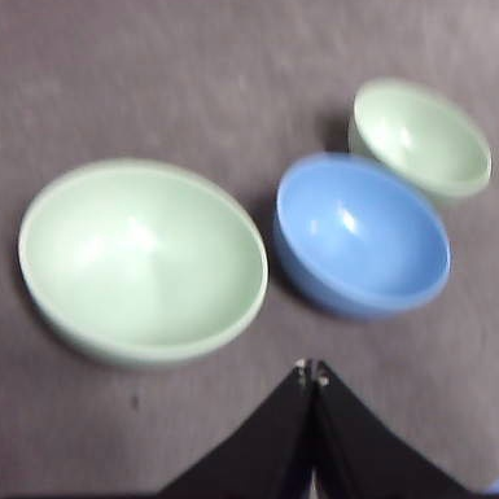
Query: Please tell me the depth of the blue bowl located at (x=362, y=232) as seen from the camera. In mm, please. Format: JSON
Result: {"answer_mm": 477}
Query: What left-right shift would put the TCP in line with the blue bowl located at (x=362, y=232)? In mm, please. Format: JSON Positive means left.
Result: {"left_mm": -41}
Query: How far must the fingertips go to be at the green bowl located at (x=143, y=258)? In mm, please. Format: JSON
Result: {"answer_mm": 277}
